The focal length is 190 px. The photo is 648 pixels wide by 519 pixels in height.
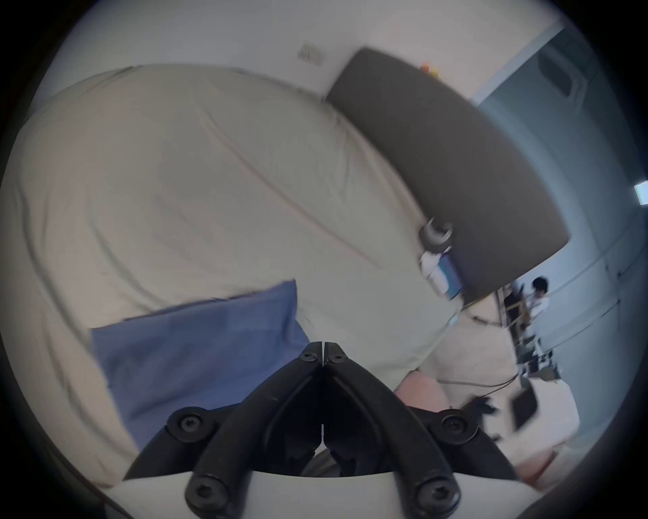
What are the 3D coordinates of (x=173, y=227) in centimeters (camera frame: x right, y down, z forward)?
(-20.5, -4.5, 20.7)

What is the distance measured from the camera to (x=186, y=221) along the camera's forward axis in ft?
0.727

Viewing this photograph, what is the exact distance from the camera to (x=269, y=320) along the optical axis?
0.737 feet

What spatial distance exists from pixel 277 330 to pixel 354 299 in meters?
0.149

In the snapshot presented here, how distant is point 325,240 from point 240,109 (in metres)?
0.558

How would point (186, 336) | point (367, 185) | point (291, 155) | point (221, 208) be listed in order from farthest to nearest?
point (367, 185), point (291, 155), point (221, 208), point (186, 336)

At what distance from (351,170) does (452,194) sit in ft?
1.314

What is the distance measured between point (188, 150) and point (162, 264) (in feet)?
0.833

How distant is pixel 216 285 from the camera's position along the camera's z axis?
0.686 ft

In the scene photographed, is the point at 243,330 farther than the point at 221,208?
No

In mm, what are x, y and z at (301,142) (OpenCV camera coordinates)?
(-73, -375, 538)

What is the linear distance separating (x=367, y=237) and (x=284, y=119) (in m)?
0.553

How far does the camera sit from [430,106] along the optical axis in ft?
1.881

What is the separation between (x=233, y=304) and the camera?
0.210 meters

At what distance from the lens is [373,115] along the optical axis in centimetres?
80.4

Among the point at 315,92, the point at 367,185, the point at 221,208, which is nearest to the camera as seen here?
the point at 221,208

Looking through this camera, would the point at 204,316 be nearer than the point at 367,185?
Yes

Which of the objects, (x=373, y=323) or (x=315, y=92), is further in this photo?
(x=315, y=92)

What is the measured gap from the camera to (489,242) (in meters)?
0.519

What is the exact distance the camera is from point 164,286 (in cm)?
17.0

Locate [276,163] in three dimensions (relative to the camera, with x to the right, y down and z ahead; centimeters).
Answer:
(-11.2, -22.5, 40.4)

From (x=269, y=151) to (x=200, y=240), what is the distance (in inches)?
12.25

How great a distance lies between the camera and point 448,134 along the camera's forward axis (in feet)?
1.822
